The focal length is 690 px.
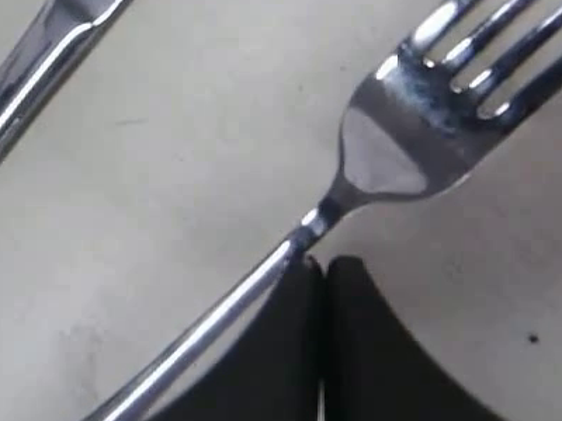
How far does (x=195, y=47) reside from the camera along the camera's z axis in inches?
5.15

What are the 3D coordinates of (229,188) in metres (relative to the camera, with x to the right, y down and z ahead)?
(-0.010, -0.004, 0.135)

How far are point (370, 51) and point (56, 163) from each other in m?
0.067

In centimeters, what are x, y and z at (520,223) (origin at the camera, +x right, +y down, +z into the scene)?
(4.3, 0.2, 12.5)

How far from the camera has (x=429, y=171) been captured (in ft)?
0.414

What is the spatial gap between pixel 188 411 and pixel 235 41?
0.248 ft

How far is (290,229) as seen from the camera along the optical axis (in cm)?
13.5

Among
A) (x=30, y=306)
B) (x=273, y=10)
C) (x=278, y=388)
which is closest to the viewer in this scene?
(x=278, y=388)

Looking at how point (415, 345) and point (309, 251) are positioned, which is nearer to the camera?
point (415, 345)

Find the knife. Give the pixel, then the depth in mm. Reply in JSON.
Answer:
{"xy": [69, 21], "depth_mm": 134}

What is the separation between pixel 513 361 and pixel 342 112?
5.6 centimetres

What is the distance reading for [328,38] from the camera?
125mm

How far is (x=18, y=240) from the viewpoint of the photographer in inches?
5.81

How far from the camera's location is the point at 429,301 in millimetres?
132

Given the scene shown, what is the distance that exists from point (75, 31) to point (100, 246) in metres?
0.043

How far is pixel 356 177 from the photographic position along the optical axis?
5.10 inches

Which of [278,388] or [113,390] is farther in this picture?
[113,390]

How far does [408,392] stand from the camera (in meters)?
0.078
